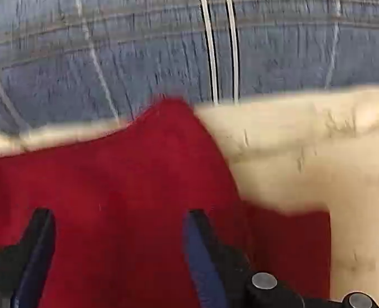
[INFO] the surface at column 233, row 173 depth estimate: 199mm
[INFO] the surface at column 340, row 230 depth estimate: 163mm
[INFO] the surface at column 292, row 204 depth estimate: 179mm
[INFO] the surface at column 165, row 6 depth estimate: 179mm
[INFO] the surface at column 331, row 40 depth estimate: 197mm
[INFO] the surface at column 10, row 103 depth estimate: 208mm
